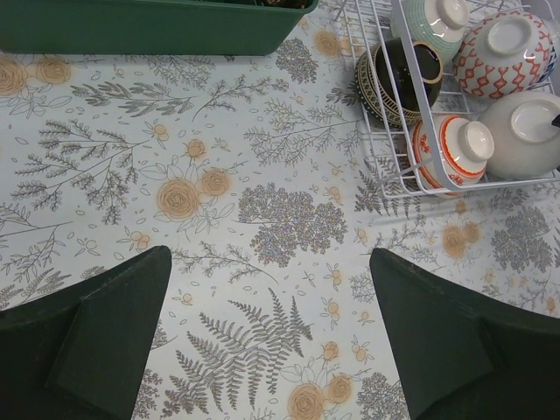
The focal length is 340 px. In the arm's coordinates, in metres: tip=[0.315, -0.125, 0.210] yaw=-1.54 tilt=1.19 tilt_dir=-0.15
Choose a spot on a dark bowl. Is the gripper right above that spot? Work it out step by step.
Dark bowl: at (430, 65)
Going straight down, the gripper lands at: (186, 283)
Error right in the image: about 0.241 m
Error up in the image: about 0.250 m
Image right, in the arm's axes = (cos(yaw), sin(yaw)) = (cos(-1.54), sin(-1.54)) = (0.031, -1.000)
Image up, in the arm's axes = (-sin(yaw), cos(yaw)) = (1.000, 0.031)
Move = error right * image right + error up * image up = 0.241 * (0.031, -1.000) + 0.250 * (1.000, 0.031) = (0.257, -0.233) m
New position = tip + move = (0.315, -0.125) + (0.257, -0.233) = (0.572, -0.358) m
Distance to move = sqrt(0.257^2 + (-0.233)^2) = 0.347 m
Lined up (within 0.02 m)? 0.347 >= 0.02, so no
